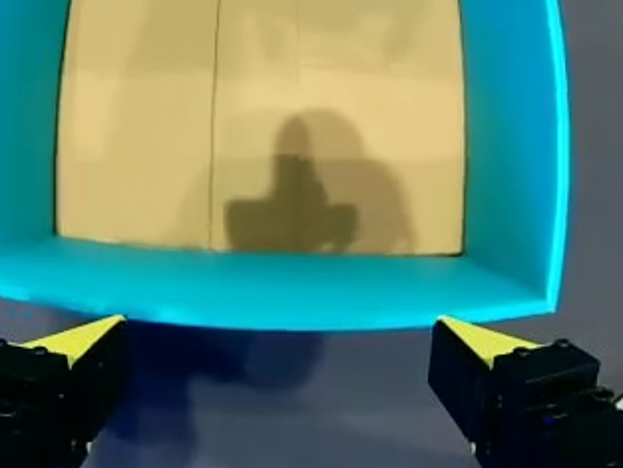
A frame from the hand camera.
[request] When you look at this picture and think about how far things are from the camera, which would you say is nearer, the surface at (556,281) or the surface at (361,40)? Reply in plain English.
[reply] the surface at (556,281)
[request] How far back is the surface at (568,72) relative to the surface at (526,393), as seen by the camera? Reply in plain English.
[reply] 26.7 cm farther.
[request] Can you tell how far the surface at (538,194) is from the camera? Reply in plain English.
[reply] About 22.9 cm from the camera.
